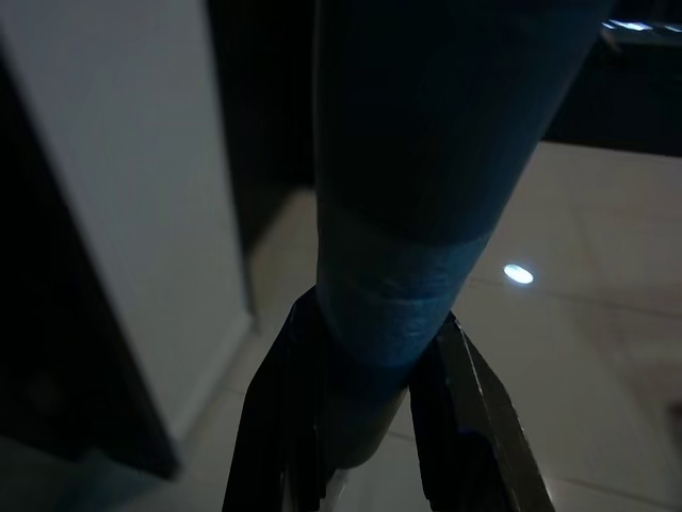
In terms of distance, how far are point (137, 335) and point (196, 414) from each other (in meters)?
0.30

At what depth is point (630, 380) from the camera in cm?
97.1

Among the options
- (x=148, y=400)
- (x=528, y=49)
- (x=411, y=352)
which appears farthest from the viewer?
(x=148, y=400)

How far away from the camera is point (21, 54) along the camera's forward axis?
0.38 meters

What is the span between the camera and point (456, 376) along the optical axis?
7.2 centimetres

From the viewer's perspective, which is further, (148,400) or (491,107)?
(148,400)

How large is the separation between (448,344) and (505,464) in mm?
21

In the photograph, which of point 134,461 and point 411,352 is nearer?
point 411,352

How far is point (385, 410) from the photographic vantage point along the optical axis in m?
0.09

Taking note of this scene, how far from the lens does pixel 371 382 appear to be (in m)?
0.08

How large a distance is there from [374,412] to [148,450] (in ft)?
2.82

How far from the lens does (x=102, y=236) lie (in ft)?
1.70

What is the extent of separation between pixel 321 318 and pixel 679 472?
1099 millimetres

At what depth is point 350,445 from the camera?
93mm

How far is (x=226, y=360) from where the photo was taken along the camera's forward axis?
0.91 m

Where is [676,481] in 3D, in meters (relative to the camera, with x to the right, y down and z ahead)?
(0.654, 0.447, 0.832)

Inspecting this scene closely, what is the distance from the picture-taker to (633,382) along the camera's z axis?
967 millimetres

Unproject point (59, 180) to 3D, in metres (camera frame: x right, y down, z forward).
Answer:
(-0.293, -0.074, 0.447)

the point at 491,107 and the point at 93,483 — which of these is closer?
the point at 491,107

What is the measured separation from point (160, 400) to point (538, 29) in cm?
80.4

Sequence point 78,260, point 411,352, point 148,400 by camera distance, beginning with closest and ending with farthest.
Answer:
point 411,352 → point 78,260 → point 148,400

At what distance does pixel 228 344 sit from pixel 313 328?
876 millimetres

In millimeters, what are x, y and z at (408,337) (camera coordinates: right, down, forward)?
(11, 14, 69)
